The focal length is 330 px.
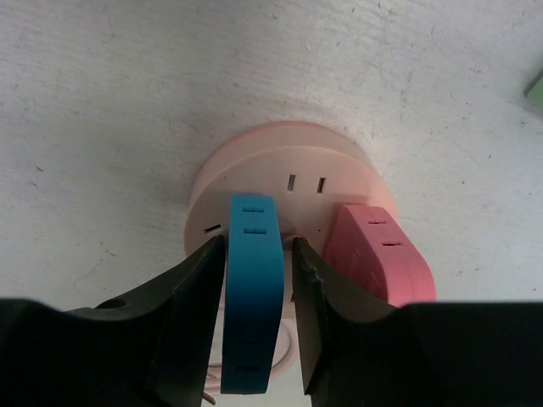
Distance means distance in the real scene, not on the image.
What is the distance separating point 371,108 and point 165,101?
0.092m

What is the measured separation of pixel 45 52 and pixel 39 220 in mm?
85

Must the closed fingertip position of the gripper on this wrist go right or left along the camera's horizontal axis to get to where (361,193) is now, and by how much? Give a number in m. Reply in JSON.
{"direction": "right", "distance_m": 0.044}

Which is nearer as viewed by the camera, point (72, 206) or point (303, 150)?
point (303, 150)

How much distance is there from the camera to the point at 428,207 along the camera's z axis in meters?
0.185

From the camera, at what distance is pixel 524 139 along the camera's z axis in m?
0.167

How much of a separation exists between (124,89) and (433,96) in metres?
0.137

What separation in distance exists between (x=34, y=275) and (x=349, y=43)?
8.21 inches

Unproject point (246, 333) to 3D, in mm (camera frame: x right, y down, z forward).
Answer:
(-8, 37, 98)

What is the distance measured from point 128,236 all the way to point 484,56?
0.194 metres

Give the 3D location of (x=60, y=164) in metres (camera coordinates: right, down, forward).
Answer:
(-0.100, -0.021, 0.156)

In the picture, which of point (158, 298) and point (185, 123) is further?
point (185, 123)

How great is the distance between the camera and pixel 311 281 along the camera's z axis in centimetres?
9.3

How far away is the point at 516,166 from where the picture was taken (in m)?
0.175

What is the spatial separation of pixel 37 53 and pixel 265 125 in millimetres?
96

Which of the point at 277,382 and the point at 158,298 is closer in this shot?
the point at 158,298

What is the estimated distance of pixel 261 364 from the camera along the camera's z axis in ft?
0.353

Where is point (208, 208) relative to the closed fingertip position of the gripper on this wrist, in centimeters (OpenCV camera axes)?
(-2.0, -1.7, -1.0)

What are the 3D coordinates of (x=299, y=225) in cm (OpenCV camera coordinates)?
(1.2, 0.7, 14.8)

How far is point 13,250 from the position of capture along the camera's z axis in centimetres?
18.0

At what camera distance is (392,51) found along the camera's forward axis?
14.0 cm

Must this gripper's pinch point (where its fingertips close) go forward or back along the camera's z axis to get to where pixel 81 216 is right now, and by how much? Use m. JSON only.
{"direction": "forward", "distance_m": 0.023}

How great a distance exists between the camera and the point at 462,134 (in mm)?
163

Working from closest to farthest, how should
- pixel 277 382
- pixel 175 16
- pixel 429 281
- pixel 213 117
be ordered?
pixel 429 281
pixel 175 16
pixel 213 117
pixel 277 382

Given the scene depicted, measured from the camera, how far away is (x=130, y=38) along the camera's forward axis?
13.0cm

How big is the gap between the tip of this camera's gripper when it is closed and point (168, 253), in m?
0.066

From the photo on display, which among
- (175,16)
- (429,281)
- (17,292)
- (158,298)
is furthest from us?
(17,292)
